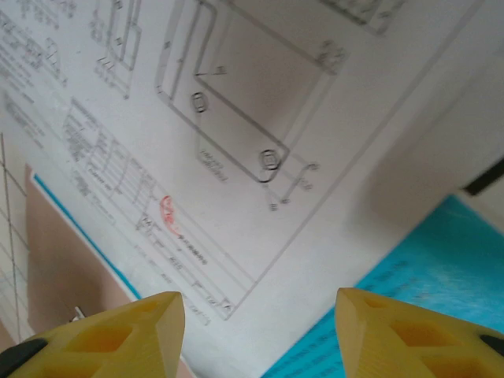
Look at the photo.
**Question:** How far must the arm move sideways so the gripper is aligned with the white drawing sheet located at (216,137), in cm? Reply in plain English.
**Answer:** To be in line with the white drawing sheet located at (216,137), the fingertips should slide 1.8cm left.

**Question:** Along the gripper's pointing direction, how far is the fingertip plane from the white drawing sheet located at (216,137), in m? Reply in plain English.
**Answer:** The approach-axis offset between the TCP and the white drawing sheet located at (216,137) is 0.063m.

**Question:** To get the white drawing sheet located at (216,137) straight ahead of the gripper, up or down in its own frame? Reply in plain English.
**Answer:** In the gripper's own frame, the vertical direction toward the white drawing sheet located at (216,137) is up.

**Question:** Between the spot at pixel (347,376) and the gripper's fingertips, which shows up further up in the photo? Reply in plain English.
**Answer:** The gripper's fingertips are further up in the photo.

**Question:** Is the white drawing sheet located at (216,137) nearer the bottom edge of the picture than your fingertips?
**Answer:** No.

